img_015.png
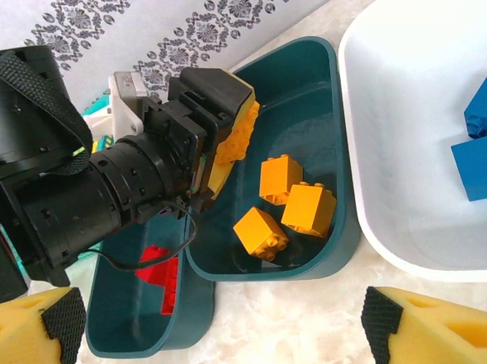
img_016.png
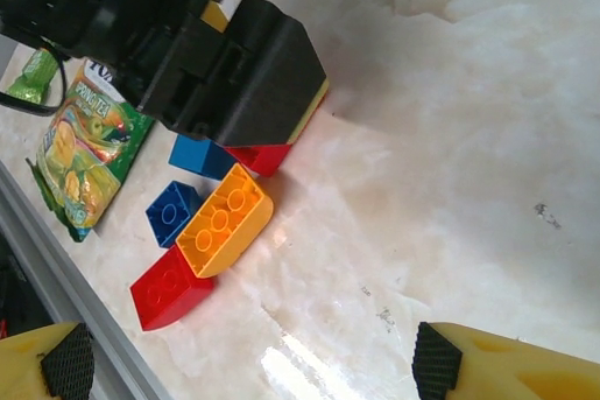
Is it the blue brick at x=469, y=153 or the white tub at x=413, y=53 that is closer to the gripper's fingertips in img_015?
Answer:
The blue brick.
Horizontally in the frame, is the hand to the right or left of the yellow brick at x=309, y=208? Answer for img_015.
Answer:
Left.
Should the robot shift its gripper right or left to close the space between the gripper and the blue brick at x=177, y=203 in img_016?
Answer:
Left.
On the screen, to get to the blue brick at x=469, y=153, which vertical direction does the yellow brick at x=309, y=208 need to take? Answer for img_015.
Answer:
Up.
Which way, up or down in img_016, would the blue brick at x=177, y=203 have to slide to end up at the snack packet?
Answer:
Up.
